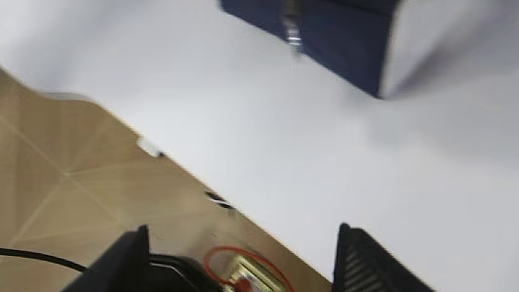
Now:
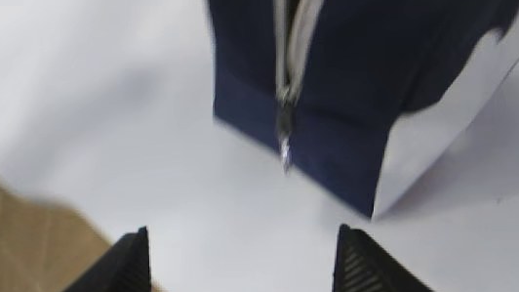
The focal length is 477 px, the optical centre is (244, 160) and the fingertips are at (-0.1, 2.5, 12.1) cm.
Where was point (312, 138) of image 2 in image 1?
[320, 23]
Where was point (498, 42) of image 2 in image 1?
out of view
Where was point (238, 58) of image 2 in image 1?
out of view
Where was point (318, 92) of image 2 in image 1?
out of view
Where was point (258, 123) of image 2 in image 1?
[262, 11]
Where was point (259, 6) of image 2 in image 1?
out of view
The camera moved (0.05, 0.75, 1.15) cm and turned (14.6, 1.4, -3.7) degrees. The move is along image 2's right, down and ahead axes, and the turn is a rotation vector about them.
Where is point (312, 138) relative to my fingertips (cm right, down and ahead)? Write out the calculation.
In image 1: (320, 23)
Lens distortion: small, but the shift is too small to rely on once the turn is undone
Estimated depth ≈ 27.8 cm
Right of the camera = (x − centre x) × depth ÷ focal length = (312 − 244) × 27.8 ÷ 477 = 4.0 cm
Down from the camera = (y − centre y) × depth ÷ focal length = (138 − 160) × 27.8 ÷ 477 = -1.3 cm
Offset = (right, down, depth) − fingertips = (4.0, -1.3, 27.8) − (-0.1, 2.5, 12.1) = (4.1, -3.8, 15.7) cm
Between the fingers? no
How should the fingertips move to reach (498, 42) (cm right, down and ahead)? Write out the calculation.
In image 1: out of view, so can't triangulate
Estimated depth ≈ 24.8 cm
Right of the camera ≈ 13.0 cm
Down from the camera ≈ -6.0 cm
Offset = (right, down, depth) − fingertips = (13.0, -6.0, 24.8) − (-0.1, 2.5, 12.1) = (13.1, -8.5, 12.7) cm
Between the fingers? no
